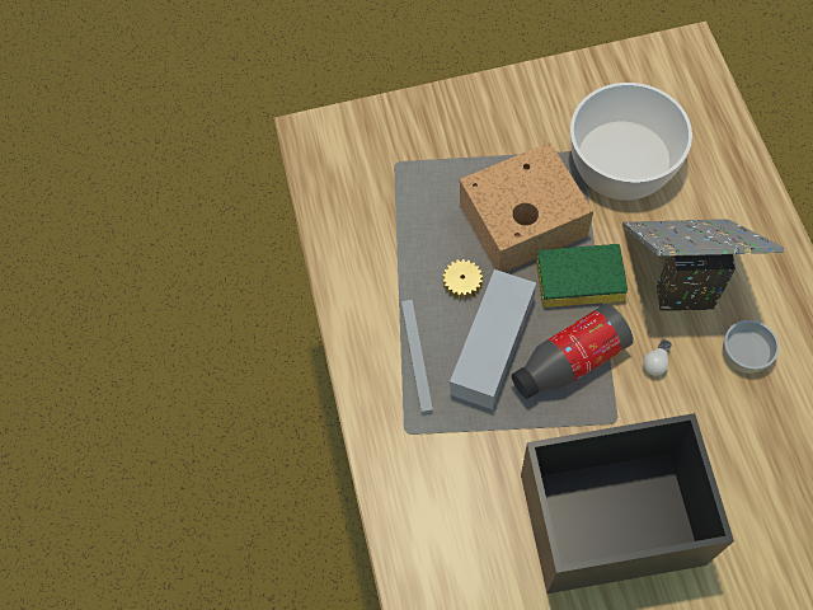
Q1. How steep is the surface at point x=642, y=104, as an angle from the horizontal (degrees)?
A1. 78 degrees

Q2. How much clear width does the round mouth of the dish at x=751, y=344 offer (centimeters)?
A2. 5 centimetres

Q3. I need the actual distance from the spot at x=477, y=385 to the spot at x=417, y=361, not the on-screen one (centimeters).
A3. 8 centimetres

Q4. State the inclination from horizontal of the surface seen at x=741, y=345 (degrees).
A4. 0 degrees

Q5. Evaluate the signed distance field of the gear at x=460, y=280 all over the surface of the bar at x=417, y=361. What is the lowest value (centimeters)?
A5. 4 centimetres

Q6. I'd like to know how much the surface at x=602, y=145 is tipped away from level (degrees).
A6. 0 degrees

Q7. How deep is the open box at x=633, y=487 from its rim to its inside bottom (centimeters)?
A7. 10 centimetres

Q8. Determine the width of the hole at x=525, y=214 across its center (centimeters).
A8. 3 centimetres

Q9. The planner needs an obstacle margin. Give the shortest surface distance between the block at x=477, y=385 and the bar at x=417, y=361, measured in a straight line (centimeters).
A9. 2 centimetres

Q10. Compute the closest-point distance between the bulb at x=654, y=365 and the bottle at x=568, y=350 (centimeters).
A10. 2 centimetres

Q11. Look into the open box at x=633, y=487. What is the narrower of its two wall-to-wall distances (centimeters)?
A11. 11 centimetres

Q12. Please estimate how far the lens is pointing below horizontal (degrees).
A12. 64 degrees

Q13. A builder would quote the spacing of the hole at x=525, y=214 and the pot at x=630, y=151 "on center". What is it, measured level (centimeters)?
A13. 16 centimetres

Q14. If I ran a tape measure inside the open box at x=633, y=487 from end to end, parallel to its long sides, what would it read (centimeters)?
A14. 14 centimetres

